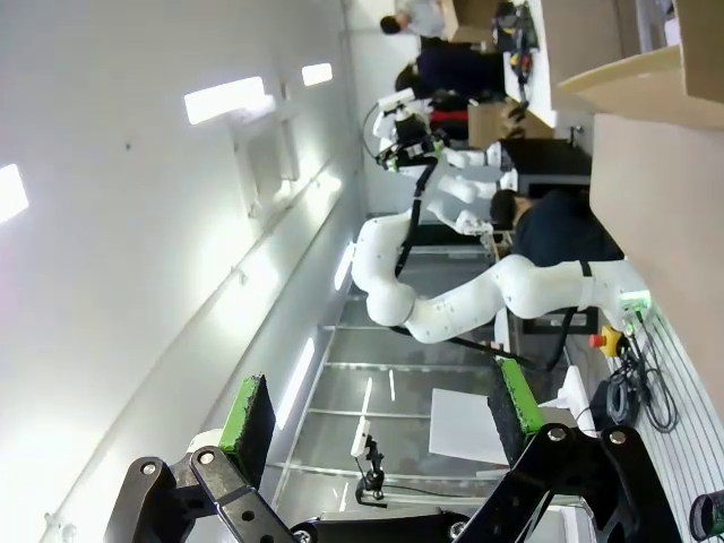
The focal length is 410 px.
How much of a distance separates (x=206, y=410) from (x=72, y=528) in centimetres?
130.6

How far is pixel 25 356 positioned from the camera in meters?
1.343

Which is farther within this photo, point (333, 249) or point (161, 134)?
point (333, 249)

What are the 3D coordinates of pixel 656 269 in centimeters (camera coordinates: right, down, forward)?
(52.5, -1.9, 60.2)

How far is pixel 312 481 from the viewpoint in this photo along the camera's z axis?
123.19 inches

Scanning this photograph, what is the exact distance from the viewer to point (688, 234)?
0.491 metres

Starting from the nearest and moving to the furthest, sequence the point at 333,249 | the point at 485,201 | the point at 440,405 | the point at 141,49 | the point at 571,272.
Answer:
the point at 571,272
the point at 440,405
the point at 141,49
the point at 485,201
the point at 333,249

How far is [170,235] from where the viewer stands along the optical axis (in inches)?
92.30

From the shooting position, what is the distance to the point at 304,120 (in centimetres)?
425.1

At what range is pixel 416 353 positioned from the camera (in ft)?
14.455

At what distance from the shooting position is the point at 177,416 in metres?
2.302

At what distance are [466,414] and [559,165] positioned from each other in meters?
2.385

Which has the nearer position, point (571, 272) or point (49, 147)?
point (571, 272)

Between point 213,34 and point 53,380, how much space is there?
2.595 metres

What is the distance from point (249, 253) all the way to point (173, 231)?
0.873 metres

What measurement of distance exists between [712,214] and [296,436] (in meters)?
3.650

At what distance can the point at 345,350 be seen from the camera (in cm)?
453.1

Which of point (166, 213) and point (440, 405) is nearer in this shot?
point (440, 405)

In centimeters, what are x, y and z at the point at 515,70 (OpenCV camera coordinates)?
(73.1, -99.7, 169.3)

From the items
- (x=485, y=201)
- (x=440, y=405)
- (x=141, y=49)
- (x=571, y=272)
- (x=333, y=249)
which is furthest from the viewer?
(x=333, y=249)

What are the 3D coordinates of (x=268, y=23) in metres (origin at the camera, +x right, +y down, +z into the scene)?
(-0.896, -2.486, 3.380)

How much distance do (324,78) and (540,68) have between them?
3.862 metres

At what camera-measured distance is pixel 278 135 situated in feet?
12.137
